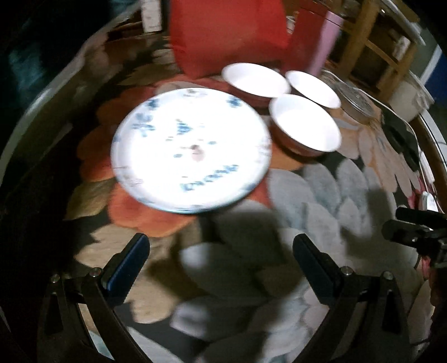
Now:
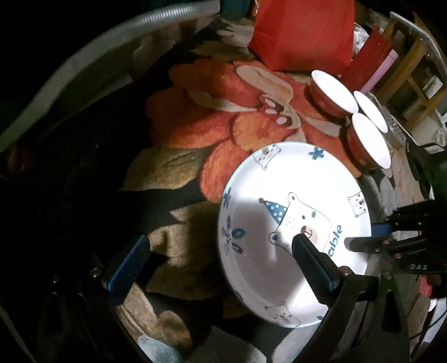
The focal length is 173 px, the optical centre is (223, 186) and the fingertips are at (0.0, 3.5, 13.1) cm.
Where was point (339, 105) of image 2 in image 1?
[254, 94]
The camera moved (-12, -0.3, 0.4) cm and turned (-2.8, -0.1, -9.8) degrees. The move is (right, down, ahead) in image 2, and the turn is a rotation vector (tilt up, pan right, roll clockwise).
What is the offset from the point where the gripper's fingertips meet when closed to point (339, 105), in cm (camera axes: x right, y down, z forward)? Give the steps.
Same point in image 1: (254, 94)
Lens distortion: too large to triangulate
Estimated depth ~ 20.8 cm
Right of the camera ~ 18.7 cm
Down from the camera ~ -13.1 cm
Offset = (right, down, depth) - fingertips = (18.7, -13.1, 20.8) - (0.0, 3.5, 13.1) = (18.7, -16.6, 7.7) cm
Would closing now pinch that exact spot? no
